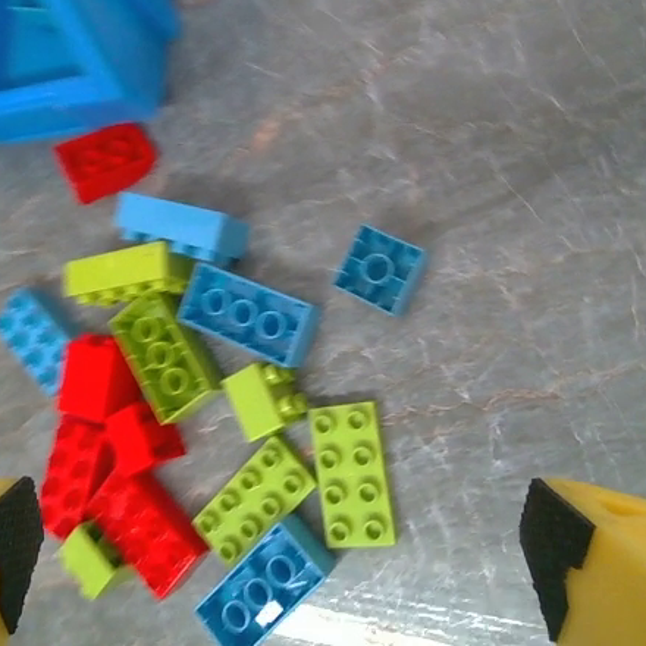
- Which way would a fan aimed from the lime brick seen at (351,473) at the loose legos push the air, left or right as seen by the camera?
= left
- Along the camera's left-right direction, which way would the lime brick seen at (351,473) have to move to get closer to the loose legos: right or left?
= left
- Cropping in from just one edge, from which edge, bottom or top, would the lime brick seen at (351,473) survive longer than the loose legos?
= top
